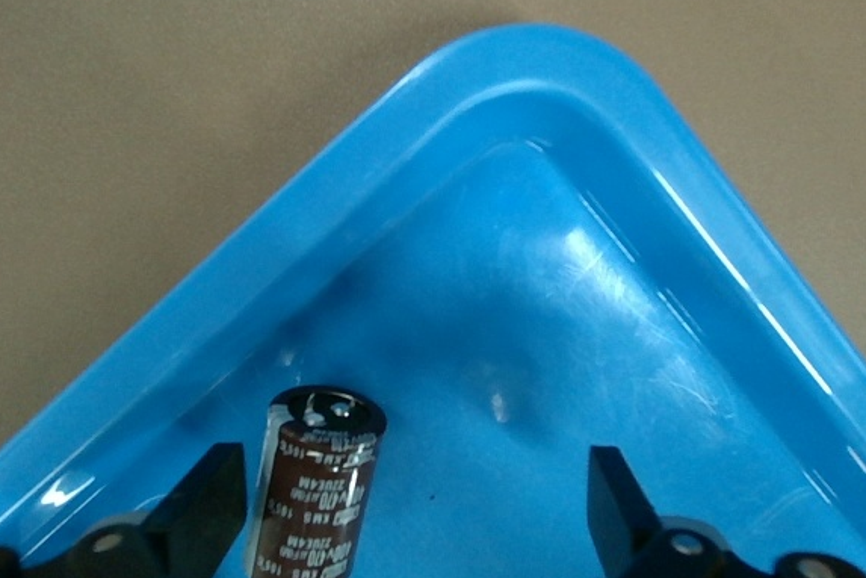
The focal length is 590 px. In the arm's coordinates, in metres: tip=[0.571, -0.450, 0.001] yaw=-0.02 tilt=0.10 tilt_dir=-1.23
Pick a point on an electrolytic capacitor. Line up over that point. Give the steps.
Electrolytic capacitor: pixel (315, 492)
Spot straight below the gripper: (417, 468)
Offset right in the image ≈ -0.023 m
Offset up in the image ≈ 0.011 m (measured parallel to the ground, though from here the point appears below the landing spot)
Image right, in the arm's axes = (cos(yaw), sin(yaw)) = (cos(-0.02), sin(-0.02)) = (1.000, -0.020)
Image up, in the arm's axes = (-sin(yaw), cos(yaw)) = (0.020, 1.000)
Move = offset right × image right + offset up × image up = -0.023 × (1.000, -0.020) + 0.011 × (0.020, 1.000) = (-0.023, 0.011) m
Target = tip + move = (0.571, -0.450) + (-0.023, 0.011) = (0.548, -0.439) m
Distance to move = √((-0.023)² + 0.011²) = 0.025 m
Lined up already (within 0.02 m)? 0.025 ≥ 0.02, so no
